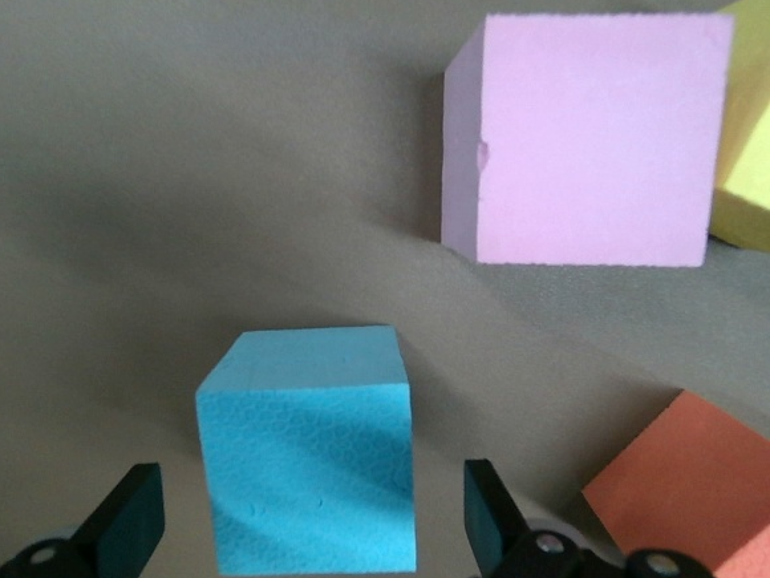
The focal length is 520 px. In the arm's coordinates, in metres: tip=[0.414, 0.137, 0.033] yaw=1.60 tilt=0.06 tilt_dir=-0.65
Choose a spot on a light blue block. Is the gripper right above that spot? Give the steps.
Light blue block: at (306, 472)
Spot straight below the gripper: (314, 468)
Error right in the image ≈ 0.000 m
Error up in the image ≈ 0.012 m
Image right, in the arm's axes = (cos(yaw), sin(yaw)) = (cos(1.60), sin(1.60)) = (-0.029, 1.000)
Image up, in the arm's axes = (-sin(yaw), cos(yaw)) = (-1.000, -0.029)
Move = error right × image right + error up × image up = 0.000 × (-0.029, 1.000) + 0.012 × (-1.000, -0.029) = (-0.012, 0.000) m
Goal = tip + move = (0.414, 0.137) + (-0.012, 0.000) = (0.402, 0.137) m
Length of the move = √((-0.012)² + 0.000²) = 0.012 m
Lined up (within 0.02 m)? 0.012 < 0.02, so yes
